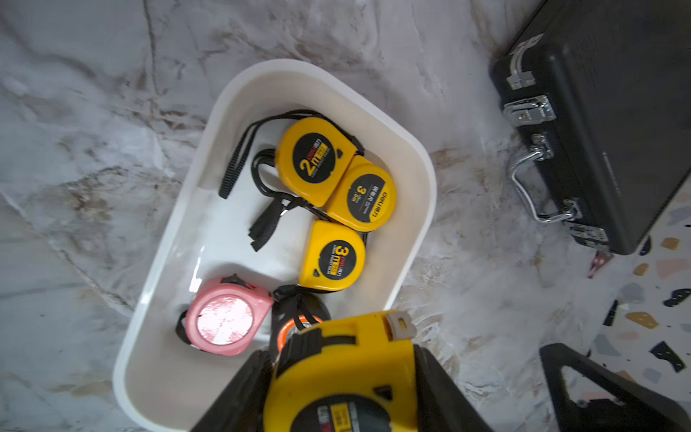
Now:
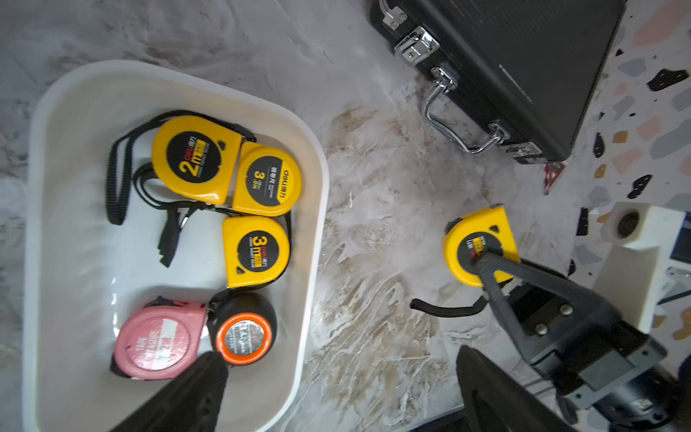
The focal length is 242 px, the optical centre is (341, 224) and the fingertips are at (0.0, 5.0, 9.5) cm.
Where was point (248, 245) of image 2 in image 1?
[331, 252]
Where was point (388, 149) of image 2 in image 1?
[467, 194]
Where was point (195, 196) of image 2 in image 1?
[301, 193]
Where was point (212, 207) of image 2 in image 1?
[310, 207]
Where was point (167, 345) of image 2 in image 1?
[232, 324]
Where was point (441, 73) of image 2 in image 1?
[541, 141]
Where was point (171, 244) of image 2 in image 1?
[267, 231]
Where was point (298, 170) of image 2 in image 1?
[395, 195]
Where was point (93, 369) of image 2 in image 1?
[161, 325]
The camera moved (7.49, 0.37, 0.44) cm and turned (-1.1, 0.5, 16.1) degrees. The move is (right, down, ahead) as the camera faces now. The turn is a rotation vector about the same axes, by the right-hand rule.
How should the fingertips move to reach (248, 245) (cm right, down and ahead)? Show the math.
Same point in image 1: (331, 252)
Lens distortion: small
Corrected for the turn = (331, 252) rotated by (1.1, -0.5, -16.1) degrees = (336, 249)
Shift in x = 336 - 248 = 88 px
Pixels from centre = 336 - 341 = -5 px
Depth = (focal length × move right - pixels from centre × move ahead) / shift = (242 × 7.49 - (-5) × 0.44) / 88 = (1812.58 - (-2.2)) / 88 = 1814.78 / 88 = 20.6 cm
Right of the camera ≈ -7.9 cm
Down from the camera ≈ 1.6 cm
From the fingertips = (right, down, depth) - fingertips = (-7.9, 1.6, 20.6) - (0.0, 5.0, 9.5) = (-7.9, -3.4, 11.1) cm
Is that point where the fingertips would close? no
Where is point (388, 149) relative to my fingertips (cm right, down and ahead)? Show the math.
Same point in image 1: (467, 194)
Lens distortion: small
Corrected for the turn = (467, 194) rotated by (1.1, -0.5, -16.1) degrees = (451, 156)
Shift in x = 451 - 388 = 63 px
Pixels from centre = 451 - 341 = 110 px
Depth = (focal length × move right - pixels from centre × move ahead) / shift = (242 × 7.49 - 110 × 0.44) / 63 = (1812.58 - 48.4) / 63 = 1764.18 / 63 = 28.0 cm
Right of the camera ≈ 5.3 cm
Down from the camera ≈ -8.1 cm
From the fingertips = (right, down, depth) - fingertips = (5.3, -8.1, 28.0) - (0.0, 5.0, 9.5) = (5.3, -13.1, 18.5) cm
Is that point where the fingertips would close? no
